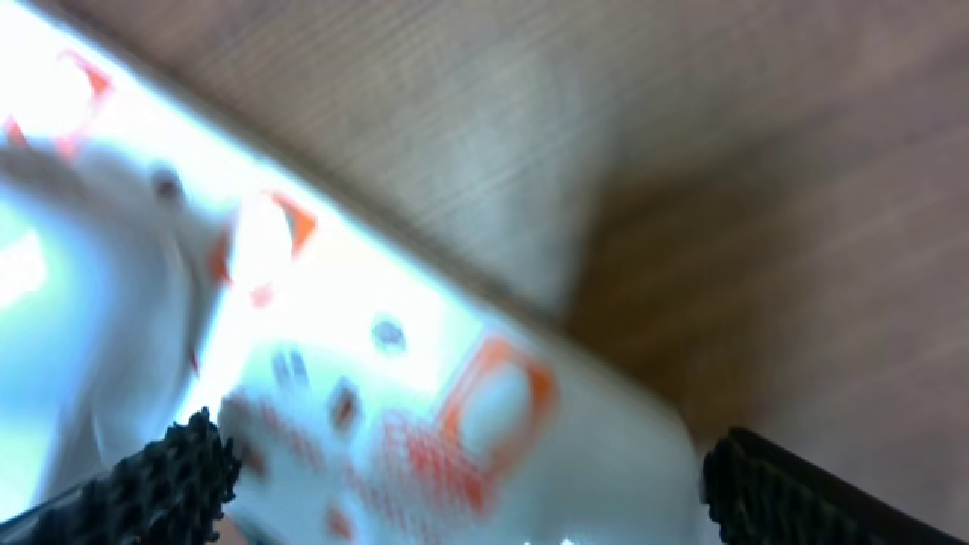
how far should the hand go to the side and up or down to be in front of the socket at (379, 348)
[A] left by 0.7in, down by 0.8in
[B] left by 0.7in, up by 0.8in
=> B
